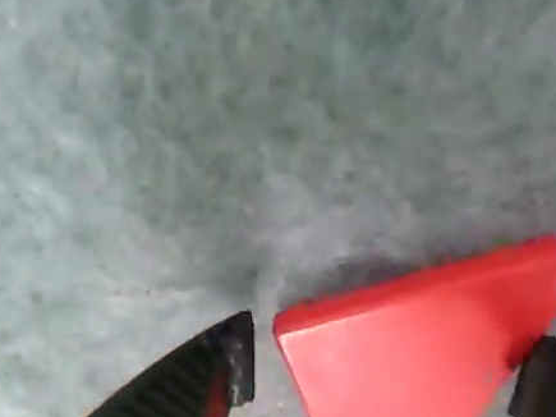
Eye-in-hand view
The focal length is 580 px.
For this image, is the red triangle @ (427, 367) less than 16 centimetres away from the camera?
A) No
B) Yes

B

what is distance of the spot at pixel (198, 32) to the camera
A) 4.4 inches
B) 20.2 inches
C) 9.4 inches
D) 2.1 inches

A

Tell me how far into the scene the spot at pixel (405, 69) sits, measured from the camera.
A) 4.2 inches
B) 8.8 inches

A

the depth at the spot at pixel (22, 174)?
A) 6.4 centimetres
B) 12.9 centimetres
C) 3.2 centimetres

B

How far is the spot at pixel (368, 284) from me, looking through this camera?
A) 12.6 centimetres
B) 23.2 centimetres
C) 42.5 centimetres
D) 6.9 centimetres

A

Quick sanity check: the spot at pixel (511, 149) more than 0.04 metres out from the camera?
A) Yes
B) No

A

